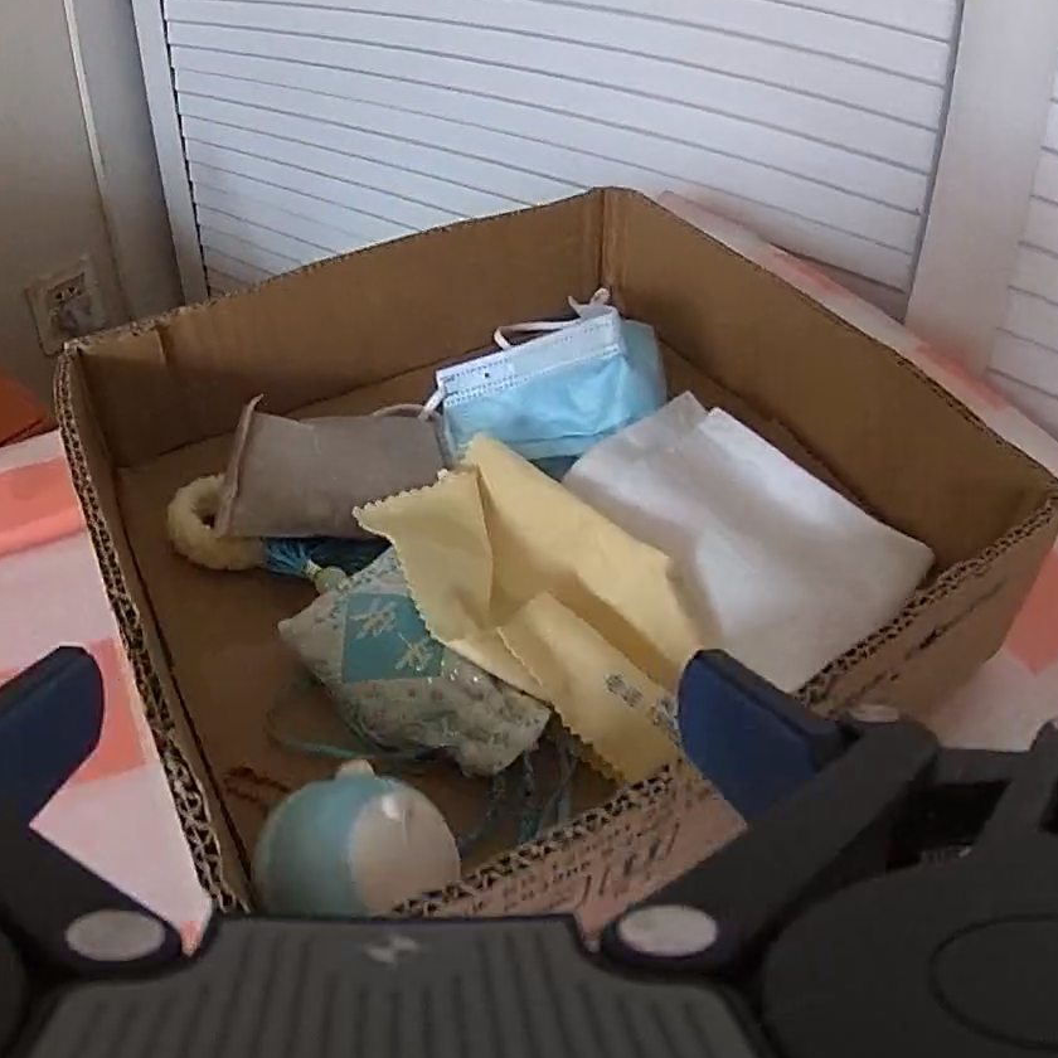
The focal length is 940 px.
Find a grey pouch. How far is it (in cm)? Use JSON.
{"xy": [329, 459], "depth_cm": 32.9}
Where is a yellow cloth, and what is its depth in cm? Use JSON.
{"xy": [525, 569], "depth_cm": 29.8}
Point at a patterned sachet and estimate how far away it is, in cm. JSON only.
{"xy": [402, 675], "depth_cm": 25.1}
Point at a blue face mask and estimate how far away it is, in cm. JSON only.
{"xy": [552, 381], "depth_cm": 34.1}
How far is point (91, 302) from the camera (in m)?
1.009
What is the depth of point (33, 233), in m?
0.922
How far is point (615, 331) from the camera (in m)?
0.320
